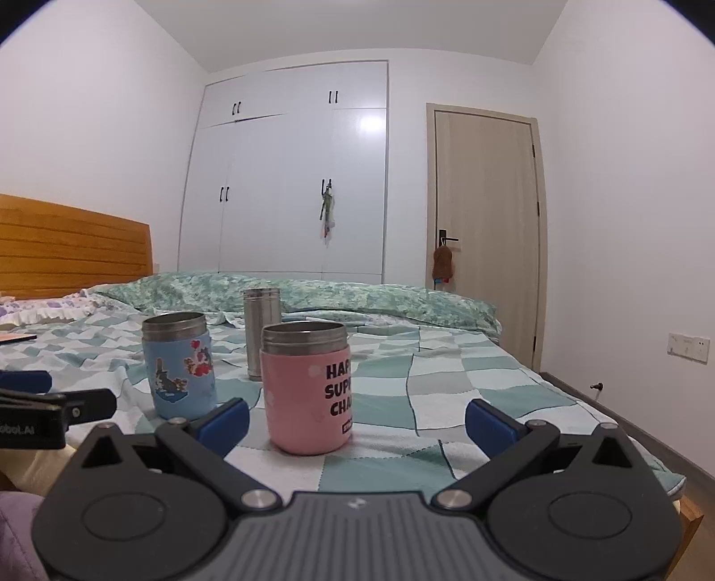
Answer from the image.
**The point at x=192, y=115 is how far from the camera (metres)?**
2.291 metres, roughly.

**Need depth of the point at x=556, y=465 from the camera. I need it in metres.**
The depth is 0.076 metres.

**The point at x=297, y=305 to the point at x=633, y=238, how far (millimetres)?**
Around 1611 millimetres, point to point.

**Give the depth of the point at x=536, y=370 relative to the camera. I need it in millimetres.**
About 2250 millimetres from the camera.

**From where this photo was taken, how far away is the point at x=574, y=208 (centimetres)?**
Roughly 175.2 centimetres from the viewpoint.

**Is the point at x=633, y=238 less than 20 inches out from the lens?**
no

